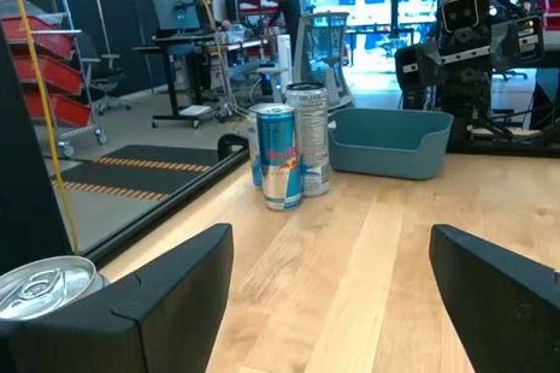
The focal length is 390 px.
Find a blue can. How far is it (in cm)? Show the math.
Location: (275, 114)
Edge pixels: (273, 103), (284, 208)
Apparent span = sqrt((284 - 273)**2 + (208 - 103)**2) = 106 px
Physical span ~ 15.2 cm
Distance from the camera = focal length * physical span / apparent span = 390 * 15.2 / 106 = 55.9 cm
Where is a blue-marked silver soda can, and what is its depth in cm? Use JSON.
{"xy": [56, 280], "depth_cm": 20.4}
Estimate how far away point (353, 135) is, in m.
0.751
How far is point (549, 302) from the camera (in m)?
0.067
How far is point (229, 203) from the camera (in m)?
0.600
